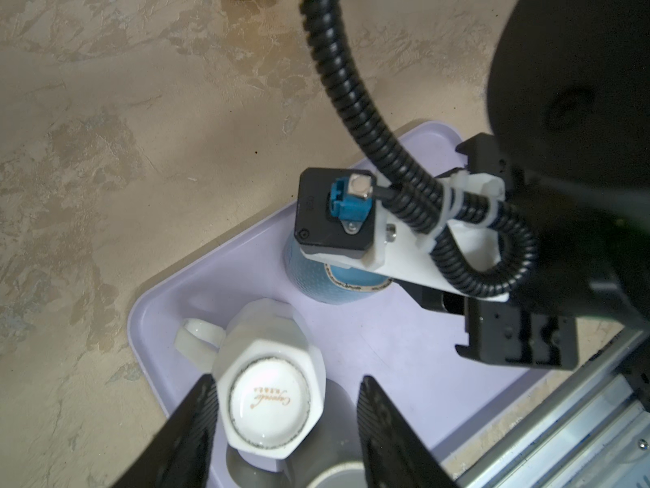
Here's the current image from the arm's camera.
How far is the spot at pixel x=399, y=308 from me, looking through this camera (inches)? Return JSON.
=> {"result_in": 11.2}
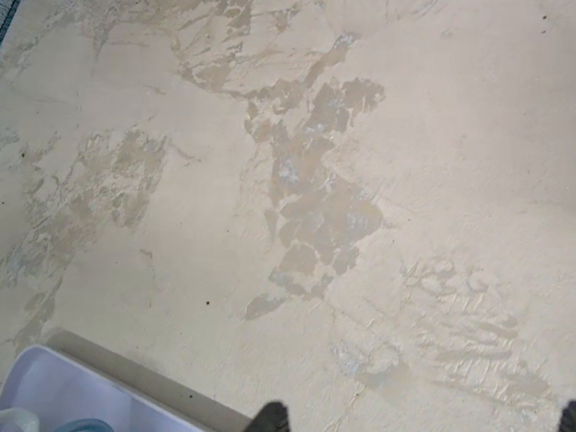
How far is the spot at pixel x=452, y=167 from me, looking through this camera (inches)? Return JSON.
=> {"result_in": 10.3}
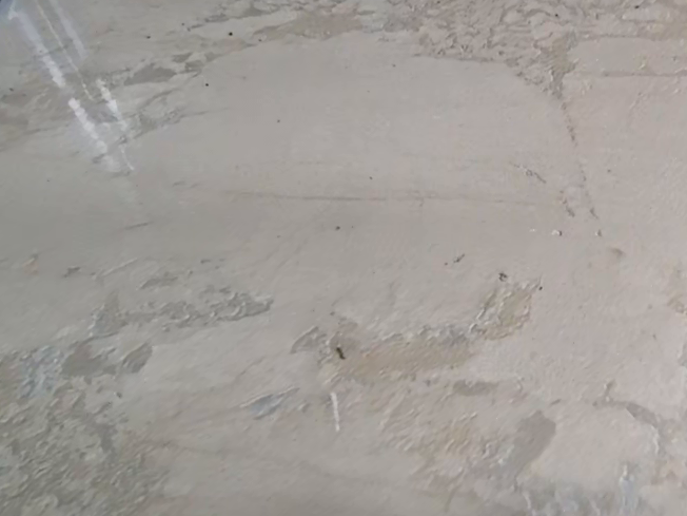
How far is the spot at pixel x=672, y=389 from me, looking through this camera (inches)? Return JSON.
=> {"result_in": 6.9}
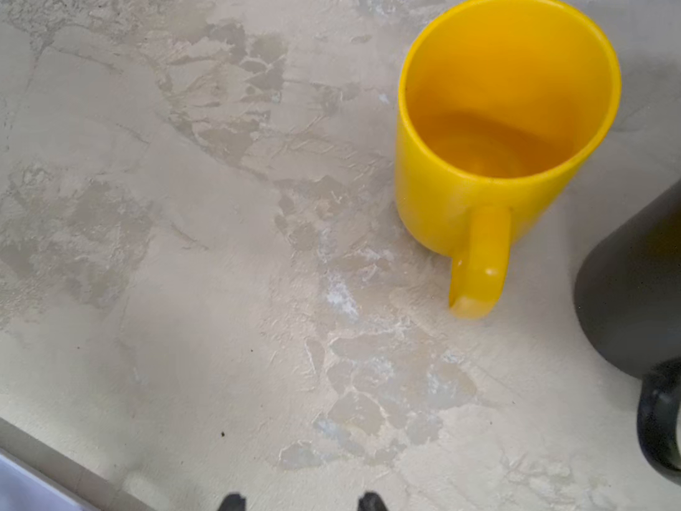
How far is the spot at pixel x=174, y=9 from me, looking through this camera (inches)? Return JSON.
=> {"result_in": 13.7}
